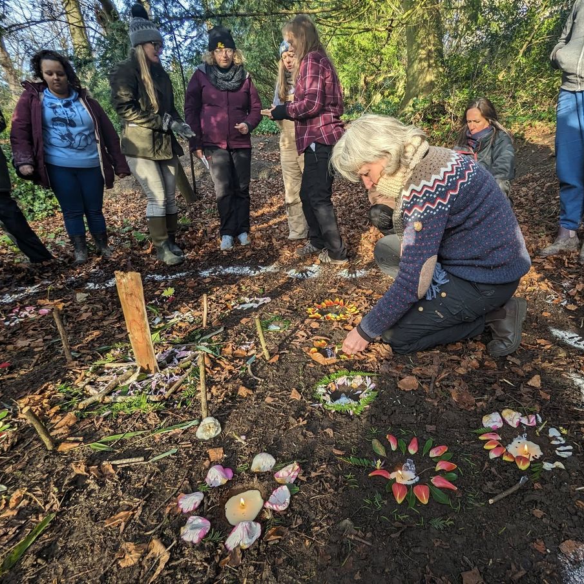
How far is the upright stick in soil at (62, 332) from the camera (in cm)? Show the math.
Opposite edges: (54, 307), (71, 363)
Real size ~ 38.7 cm
Size in the image = sqrt((71 - 54)**2 + (363 - 307)**2) = 59 px
Focal length ~ 380 px
Distance from the camera = focal length * real size / size in the image = 380 * 38.7 / 59 = 249.3 cm
